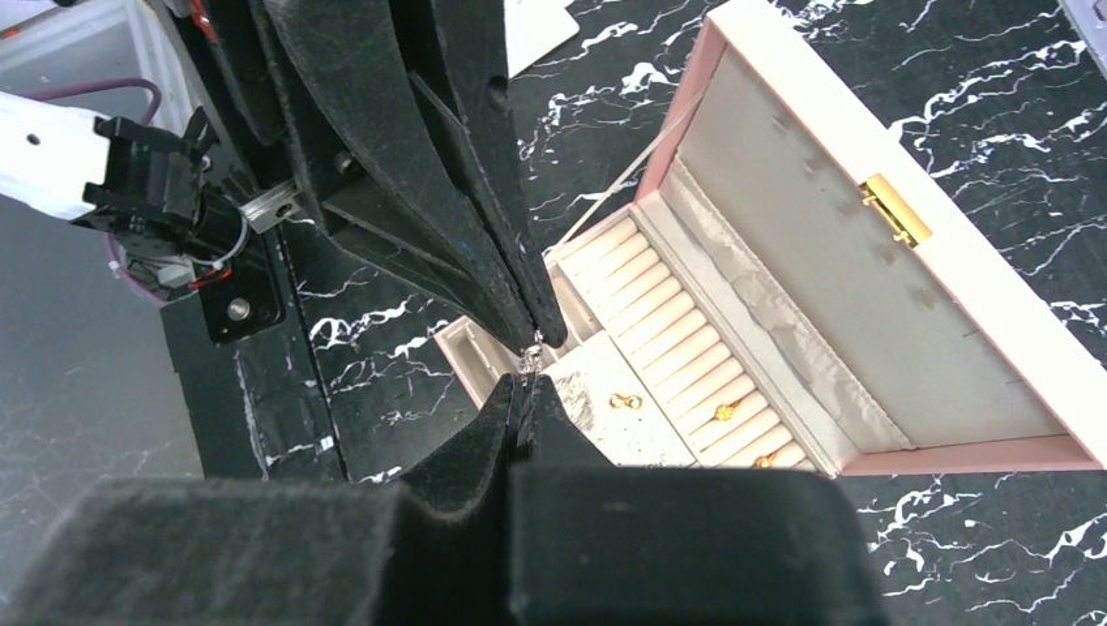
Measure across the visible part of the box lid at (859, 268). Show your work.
Actual size ≈ 22.5 cm
Endpoints: (684, 78), (1015, 437)
Apparent size = sqrt((1015 - 684)^2 + (437 - 78)^2) = 488 px
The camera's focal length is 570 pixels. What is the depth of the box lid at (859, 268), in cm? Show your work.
Distance from the camera = focal length * actual size / apparent size = 570 * 22.5 / 488 = 26.3 cm
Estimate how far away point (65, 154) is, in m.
0.35
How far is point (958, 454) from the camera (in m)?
0.27
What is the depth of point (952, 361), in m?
0.25
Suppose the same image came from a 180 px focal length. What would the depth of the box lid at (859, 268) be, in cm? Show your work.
Distance from the camera = focal length * actual size / apparent size = 180 * 22.5 / 488 = 8.3 cm
